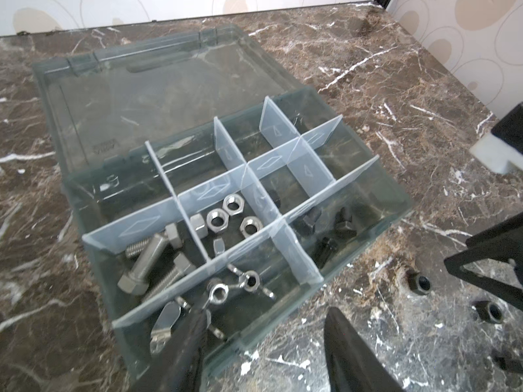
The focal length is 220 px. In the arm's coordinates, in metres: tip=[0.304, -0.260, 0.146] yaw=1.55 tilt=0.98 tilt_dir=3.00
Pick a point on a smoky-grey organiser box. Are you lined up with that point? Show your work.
Smoky-grey organiser box: pixel (391, 200)
Going straight down, the gripper lands at: (239, 321)
Offset right in the image ≈ 0.177 m
Offset up in the image ≈ 0.122 m
Image right, in the arm's axes = (cos(yaw), sin(yaw)) = (cos(1.55), sin(1.55)) = (0.021, 1.000)
Image up, in the arm's axes = (-sin(yaw), cos(yaw)) = (-1.000, 0.021)
Move = offset right · image right + offset up · image up = 0.177 · (0.021, 1.000) + 0.122 · (-1.000, 0.021) = (-0.118, 0.180) m
Goal = tip + move = (0.304, -0.260) + (-0.118, 0.180) = (0.186, -0.080) m
Distance to move = √((-0.118)² + 0.180²) = 0.215 m
Lined up (within 0.02 m)? 0.215 ≥ 0.02, so no
